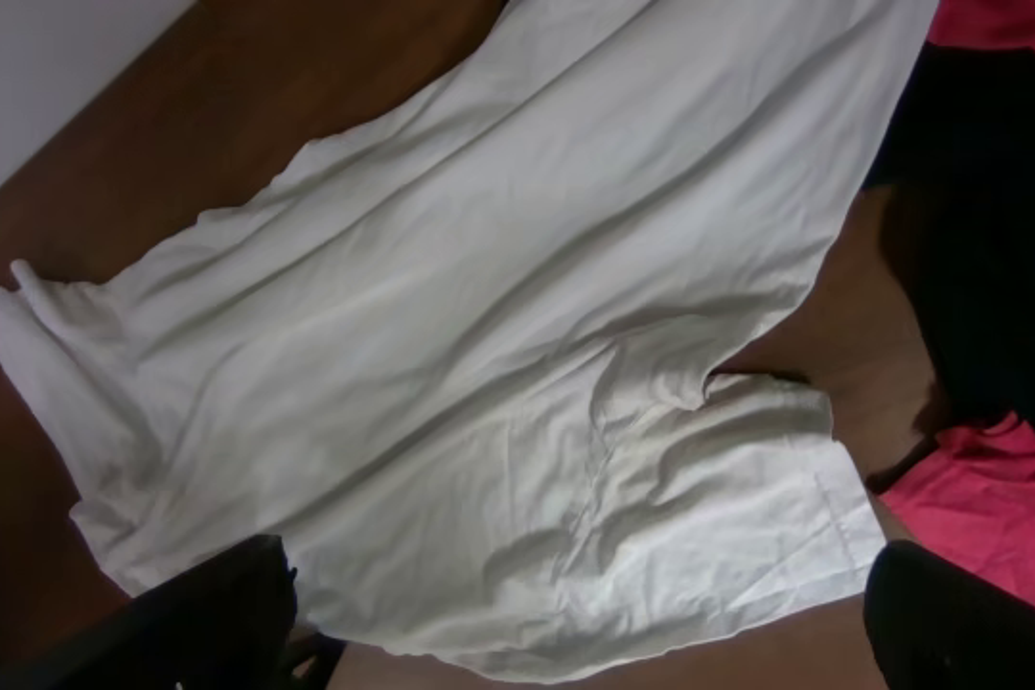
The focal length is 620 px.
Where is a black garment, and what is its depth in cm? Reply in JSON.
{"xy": [1009, 137], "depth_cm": 28.6}
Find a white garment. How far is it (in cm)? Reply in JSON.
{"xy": [382, 374], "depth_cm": 41.6}
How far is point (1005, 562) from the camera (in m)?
0.330
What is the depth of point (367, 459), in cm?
43.1
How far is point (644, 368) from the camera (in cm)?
37.6
